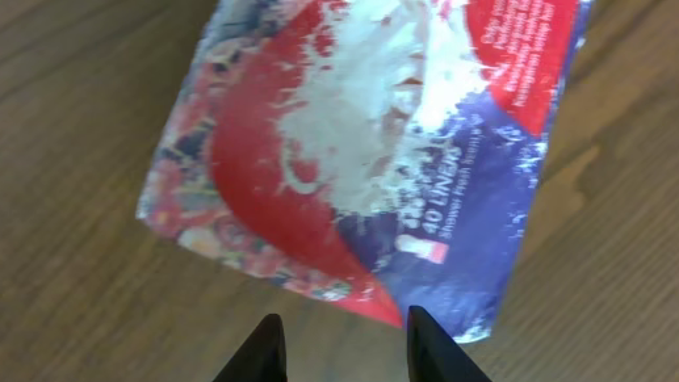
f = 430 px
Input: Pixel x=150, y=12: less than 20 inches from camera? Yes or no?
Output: yes
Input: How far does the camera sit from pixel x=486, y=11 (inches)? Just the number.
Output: 5.5
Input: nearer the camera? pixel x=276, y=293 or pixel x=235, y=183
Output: pixel x=235, y=183
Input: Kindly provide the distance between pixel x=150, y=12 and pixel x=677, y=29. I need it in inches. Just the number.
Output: 9.7
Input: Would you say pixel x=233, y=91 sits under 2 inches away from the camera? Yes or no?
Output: no
